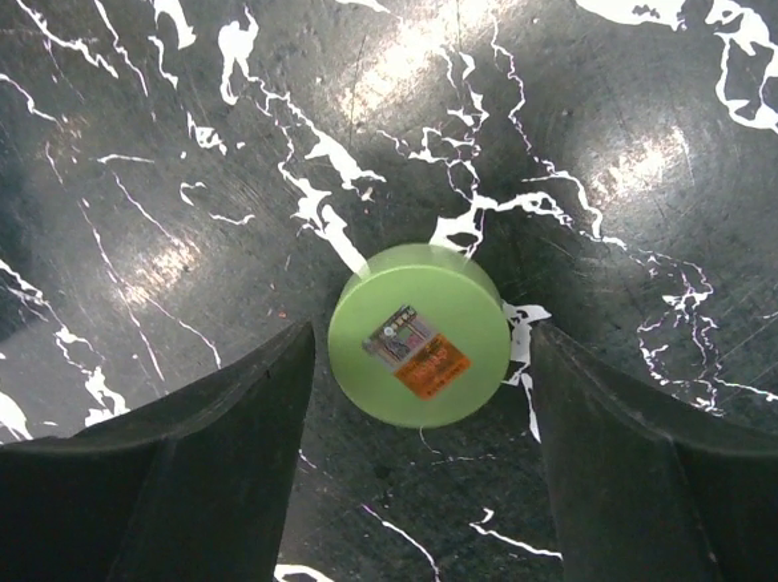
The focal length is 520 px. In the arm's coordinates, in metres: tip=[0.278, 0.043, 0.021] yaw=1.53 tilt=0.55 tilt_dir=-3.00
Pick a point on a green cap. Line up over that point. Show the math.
Green cap: pixel (418, 335)
Where the gripper would land: (421, 337)
Gap right in the image ~ 0.001 m
Gap up in the image ~ 0.007 m
Image right, in the arm's axes = (cos(yaw), sin(yaw)) = (cos(1.53), sin(1.53)) = (0.041, 0.999)
Image up, in the arm's axes = (-sin(yaw), cos(yaw)) = (-0.999, 0.041)
Move = gap right * image right + gap up * image up = 0.001 * (0.041, 0.999) + 0.007 * (-0.999, 0.041) = (-0.007, 0.001) m
Target = tip + move = (0.278, 0.043) + (-0.007, 0.001) = (0.271, 0.044) m
Distance to move = sqrt((-0.007)**2 + 0.001**2) = 0.007 m
Lined up before moving (within 0.02 m)? 0.007 < 0.02, so yes
